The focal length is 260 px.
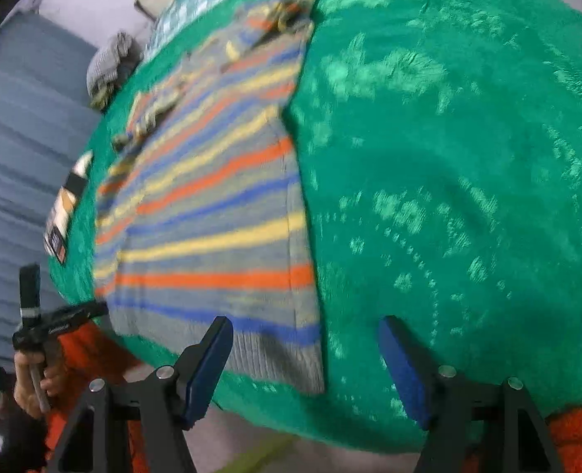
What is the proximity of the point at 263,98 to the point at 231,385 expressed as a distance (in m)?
0.241

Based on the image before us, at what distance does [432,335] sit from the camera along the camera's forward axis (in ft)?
0.328

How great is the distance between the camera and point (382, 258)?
0.125m

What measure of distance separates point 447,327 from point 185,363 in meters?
0.113

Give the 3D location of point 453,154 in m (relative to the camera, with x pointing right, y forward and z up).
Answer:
(0.091, 0.118, 0.049)

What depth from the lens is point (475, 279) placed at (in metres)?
0.096

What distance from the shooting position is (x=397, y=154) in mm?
136

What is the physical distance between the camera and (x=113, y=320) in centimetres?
26.8

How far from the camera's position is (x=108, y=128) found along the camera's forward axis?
2.317ft

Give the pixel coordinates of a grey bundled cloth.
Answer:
(108, 65)

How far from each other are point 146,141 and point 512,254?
46.7 centimetres

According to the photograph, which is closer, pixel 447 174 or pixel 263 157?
pixel 447 174

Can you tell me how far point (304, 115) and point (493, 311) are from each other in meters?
0.180

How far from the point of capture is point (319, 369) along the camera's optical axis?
0.402 feet

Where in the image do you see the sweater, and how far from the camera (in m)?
(213, 217), 0.198 m

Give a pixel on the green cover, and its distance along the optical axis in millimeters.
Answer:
(465, 176), 112 millimeters

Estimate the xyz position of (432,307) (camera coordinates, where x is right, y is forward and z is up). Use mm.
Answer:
(67, 104, -32)

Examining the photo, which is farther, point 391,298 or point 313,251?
point 313,251

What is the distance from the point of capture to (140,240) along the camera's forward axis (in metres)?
0.259
